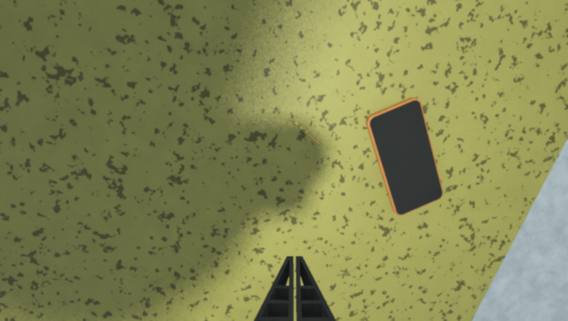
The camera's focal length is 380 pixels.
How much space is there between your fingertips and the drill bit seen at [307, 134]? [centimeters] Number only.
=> 30
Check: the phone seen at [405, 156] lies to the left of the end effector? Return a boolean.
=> False
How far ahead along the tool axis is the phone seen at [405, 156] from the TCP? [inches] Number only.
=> 13
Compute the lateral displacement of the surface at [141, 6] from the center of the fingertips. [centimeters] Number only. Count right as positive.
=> -15
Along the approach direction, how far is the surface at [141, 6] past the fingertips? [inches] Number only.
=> 11
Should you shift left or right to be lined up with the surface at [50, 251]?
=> left
